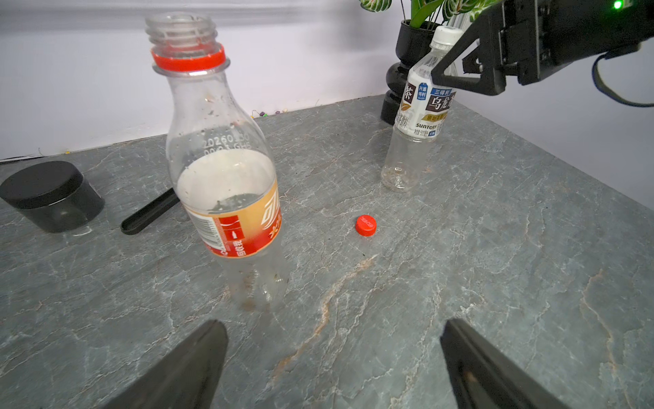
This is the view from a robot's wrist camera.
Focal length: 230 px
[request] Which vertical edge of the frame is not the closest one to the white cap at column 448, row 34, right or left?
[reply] Left
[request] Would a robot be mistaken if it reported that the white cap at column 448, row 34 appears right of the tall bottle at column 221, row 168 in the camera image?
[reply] No
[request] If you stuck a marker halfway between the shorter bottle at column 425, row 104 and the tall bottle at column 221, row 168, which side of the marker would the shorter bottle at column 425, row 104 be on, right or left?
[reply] Right
